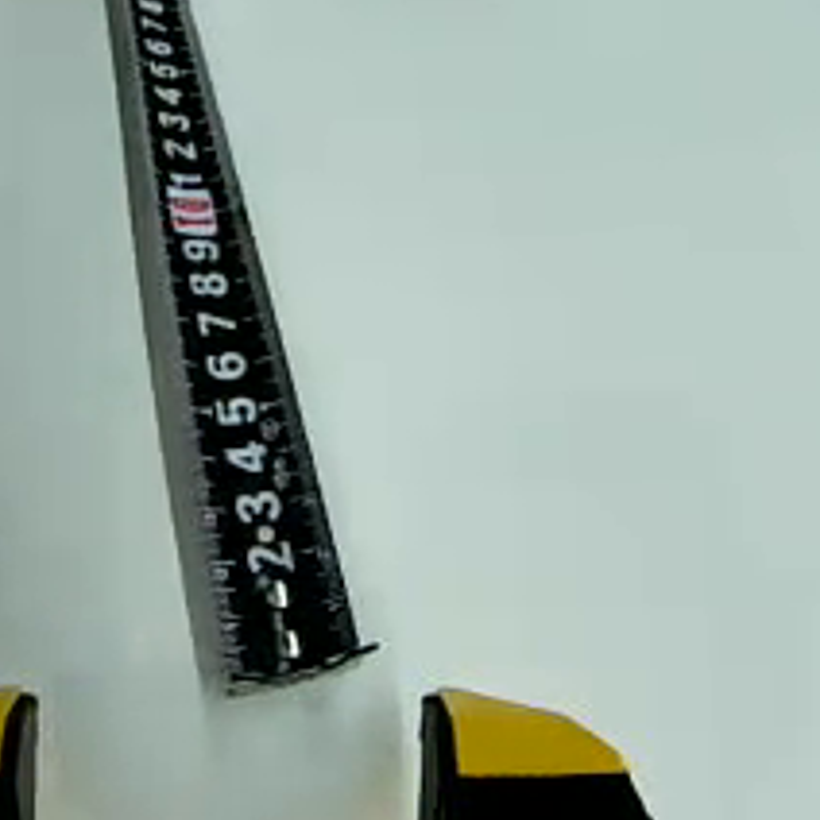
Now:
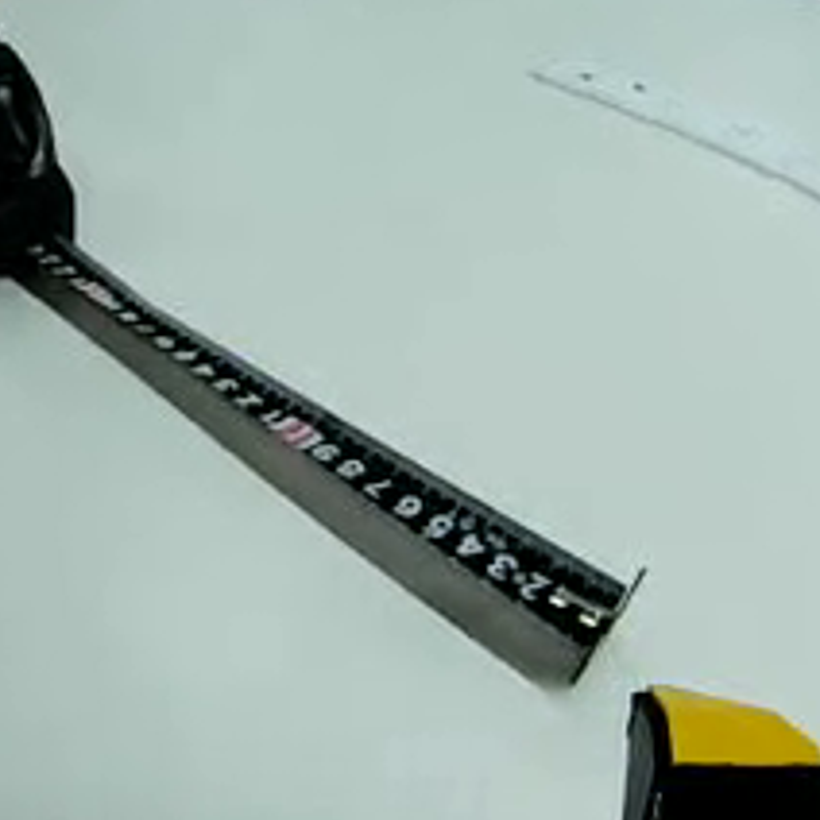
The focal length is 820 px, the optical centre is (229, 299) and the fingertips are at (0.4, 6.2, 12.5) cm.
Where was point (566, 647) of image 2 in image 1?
[235, 656]
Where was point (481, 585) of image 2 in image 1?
[208, 518]
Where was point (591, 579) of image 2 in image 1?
[332, 601]
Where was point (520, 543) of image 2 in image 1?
[300, 495]
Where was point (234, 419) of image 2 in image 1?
[146, 165]
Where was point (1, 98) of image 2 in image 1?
out of view
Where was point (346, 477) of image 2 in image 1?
[190, 292]
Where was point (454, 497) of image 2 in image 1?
[282, 388]
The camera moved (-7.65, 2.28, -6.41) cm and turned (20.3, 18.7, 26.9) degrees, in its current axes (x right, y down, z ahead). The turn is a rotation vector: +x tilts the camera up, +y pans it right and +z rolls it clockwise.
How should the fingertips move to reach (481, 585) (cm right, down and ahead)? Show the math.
Match in image 1: (208, 518)
Lens distortion: large, but it has little effect on this depth
Corrected for the turn = (208, 518) rotated by (-20.3, -18.7, -26.9) degrees = (115, 941)
Disparity in x = 115 - 481 = -366 px
Pixels from centre = 115 - 229 = -114 px
Depth = (focal length × move right - pixels from centre × move ahead) / disparity = (820 × (-7.65) - (-114) × (-6.41)) / (-366) = (-6273 - 730.74) / (-366) = -7003.74 / (-366) = 19.1 cm
Right of the camera ≈ 6.3 cm
Down from the camera ≈ 7.2 cm
From the fingertips = (right, down, depth) - fingertips = (6.3, 7.2, 19.1) - (0.4, 6.2, 12.5) = (5.9, 1.0, 6.6) cm
Between the fingers? no
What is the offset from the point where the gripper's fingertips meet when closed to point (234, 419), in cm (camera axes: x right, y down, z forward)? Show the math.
Match in image 1: (146, 165)
Lens distortion: small
Corrected for the turn = (146, 165) rotated by (-20.3, -18.7, -26.9) degrees = (-128, 579)
Disparity in x = -128 - 234 = -362 px
Pixels from centre = -128 - 229 = -357 px
Depth = (focal length × move right - pixels from centre × move ahead) / disparity = (820 × (-7.65) - (-357) × (-6.41)) / (-362) = (-6273 - 2288.37) / (-362) = -8561.37 / (-362) = 23.7 cm
Right of the camera = (x - centre x) × depth / focal length = (234 - 229) × 23.7 / 820 = 0.1 cm
Down from the camera = (y - centre y) × depth / focal length = (419 - 299) × 23.7 / 820 = 3.5 cm
From the fingertips = (right, down, depth) - fingertips = (0.1, 3.5, 23.7) - (0.4, 6.2, 12.5) = (-0.3, -2.7, 11.2) cm
Between the fingers? no
